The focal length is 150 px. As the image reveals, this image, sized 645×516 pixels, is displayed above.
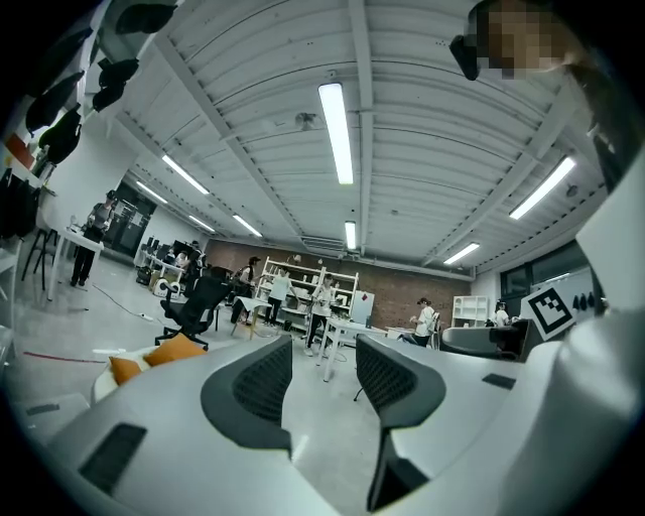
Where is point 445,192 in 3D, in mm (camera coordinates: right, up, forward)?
(1860, 1037, 1866)

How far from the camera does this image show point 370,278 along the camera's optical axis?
4.50 metres

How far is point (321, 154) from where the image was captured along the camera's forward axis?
1912mm

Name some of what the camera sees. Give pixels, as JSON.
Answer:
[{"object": "orange pillow", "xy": [171, 352]}]

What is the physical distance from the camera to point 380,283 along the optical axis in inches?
173.72

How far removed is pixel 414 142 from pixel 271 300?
4.25 m

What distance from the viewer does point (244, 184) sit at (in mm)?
2884

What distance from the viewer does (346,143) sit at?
1.34 meters

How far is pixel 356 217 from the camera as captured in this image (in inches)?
126.87

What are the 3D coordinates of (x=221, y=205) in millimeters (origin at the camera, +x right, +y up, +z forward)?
(-2979, 1595, 3758)

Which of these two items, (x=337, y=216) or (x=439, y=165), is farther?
(x=337, y=216)

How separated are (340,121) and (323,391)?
2.83m

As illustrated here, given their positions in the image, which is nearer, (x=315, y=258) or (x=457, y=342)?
(x=457, y=342)

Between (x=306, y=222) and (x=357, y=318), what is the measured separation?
287.6cm

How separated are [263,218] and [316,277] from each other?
2.38 metres

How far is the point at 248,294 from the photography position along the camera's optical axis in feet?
10.71

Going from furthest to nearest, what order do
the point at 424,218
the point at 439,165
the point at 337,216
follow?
the point at 337,216
the point at 424,218
the point at 439,165

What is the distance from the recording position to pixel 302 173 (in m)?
2.35
